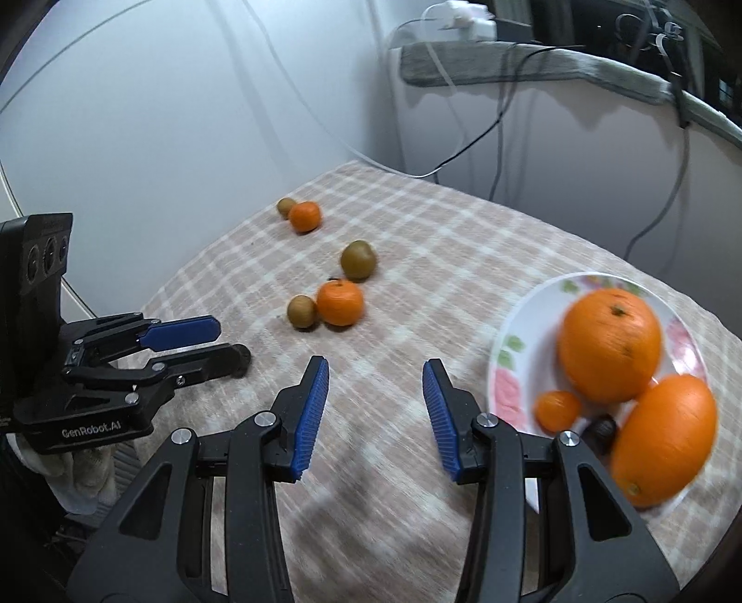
Of the floral white plate and the small orange fruit at pixel 338,298, the one with the larger depth is the small orange fruit.
A gripper closing on the small orange fruit at pixel 338,298 needs an opening of about 4cm.
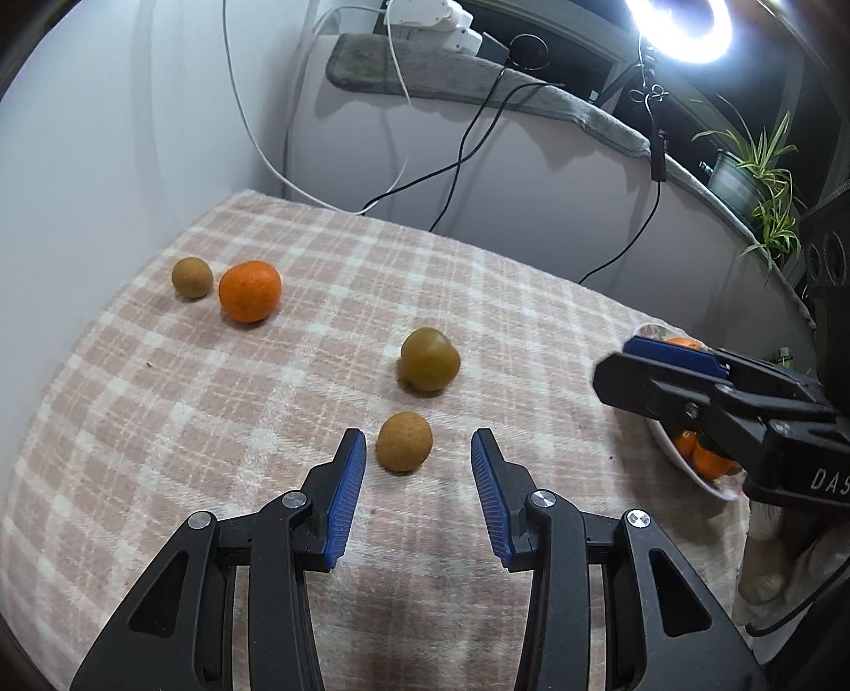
Of the small round tan fruit at pixel 405,440 and the grey-covered ledge, the one with the larger depth is the grey-covered ledge.
A gripper closing on the small round tan fruit at pixel 405,440 needs an opening of about 2cm.
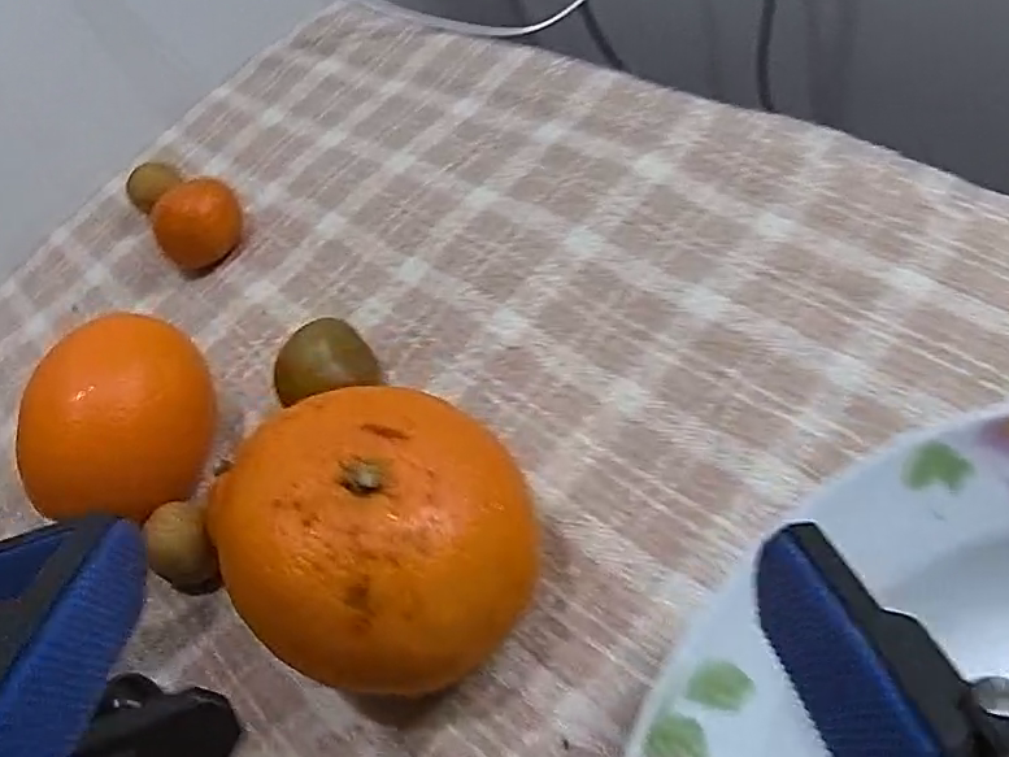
A gripper closing on the large orange at pixel 377,536 needs an opening of about 7cm.
